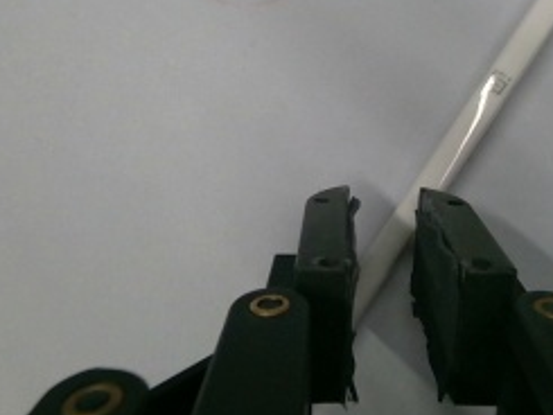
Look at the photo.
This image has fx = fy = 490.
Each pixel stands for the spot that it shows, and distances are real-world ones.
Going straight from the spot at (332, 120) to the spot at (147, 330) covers 7 cm.
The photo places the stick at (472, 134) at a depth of 11 cm.
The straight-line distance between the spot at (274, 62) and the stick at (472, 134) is 5 cm.
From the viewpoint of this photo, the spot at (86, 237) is 13 cm away.
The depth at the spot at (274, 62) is 13 cm.
